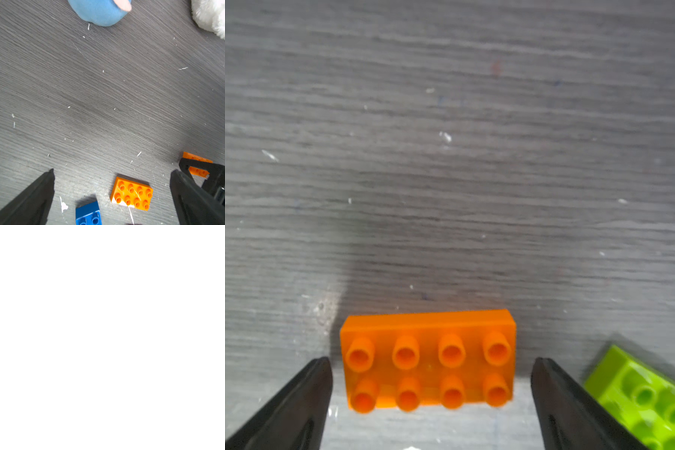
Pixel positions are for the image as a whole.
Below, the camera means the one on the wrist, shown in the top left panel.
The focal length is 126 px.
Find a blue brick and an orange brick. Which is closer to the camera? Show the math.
Blue brick: at (88, 213), depth ≈ 16.2 cm
Orange brick: at (131, 192), depth ≈ 18.5 cm
Compare the depths: 16.2 < 18.5
Closer: blue brick
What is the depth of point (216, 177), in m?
0.147
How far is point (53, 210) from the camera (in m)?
0.165
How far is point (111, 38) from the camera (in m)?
0.204
